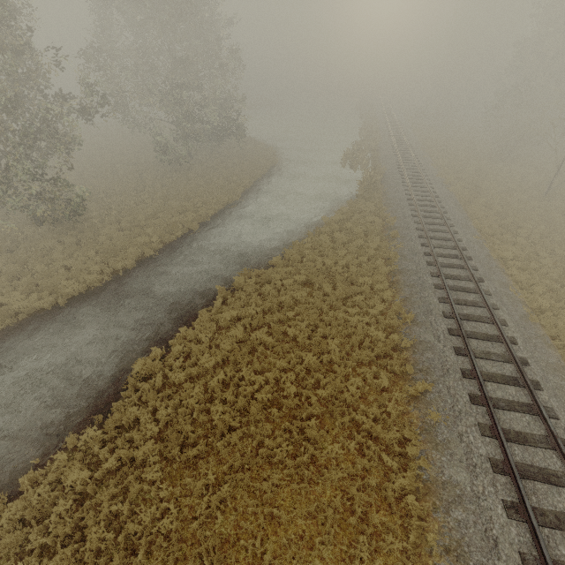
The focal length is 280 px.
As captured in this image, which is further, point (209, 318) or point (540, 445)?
point (209, 318)

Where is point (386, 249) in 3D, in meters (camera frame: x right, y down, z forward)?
(6.31, -2.01, 17.19)

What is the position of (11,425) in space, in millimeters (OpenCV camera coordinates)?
(-9219, 4858, 9625)

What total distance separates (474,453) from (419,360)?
3286 millimetres

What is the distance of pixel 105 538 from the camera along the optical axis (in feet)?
23.8

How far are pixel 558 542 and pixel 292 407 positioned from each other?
23.3 feet

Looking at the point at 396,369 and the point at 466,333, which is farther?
the point at 466,333

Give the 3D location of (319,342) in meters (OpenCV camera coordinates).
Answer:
(1.49, 2.46, 11.51)

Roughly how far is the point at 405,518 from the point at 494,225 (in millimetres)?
19008

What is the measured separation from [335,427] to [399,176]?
24.3m

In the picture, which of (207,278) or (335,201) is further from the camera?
(335,201)

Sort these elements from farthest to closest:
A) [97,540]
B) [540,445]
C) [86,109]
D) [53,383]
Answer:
[86,109]
[53,383]
[540,445]
[97,540]

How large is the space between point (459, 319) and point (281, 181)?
21.1 metres

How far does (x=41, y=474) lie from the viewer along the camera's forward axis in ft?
27.4

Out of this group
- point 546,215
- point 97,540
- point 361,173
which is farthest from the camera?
point 361,173

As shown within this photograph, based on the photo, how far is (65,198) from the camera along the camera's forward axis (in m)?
17.6

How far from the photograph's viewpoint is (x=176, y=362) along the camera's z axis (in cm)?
1095

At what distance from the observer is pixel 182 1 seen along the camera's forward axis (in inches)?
829

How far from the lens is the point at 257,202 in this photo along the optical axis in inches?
939

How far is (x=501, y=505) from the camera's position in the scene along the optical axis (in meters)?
7.16

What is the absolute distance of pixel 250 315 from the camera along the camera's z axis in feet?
43.3
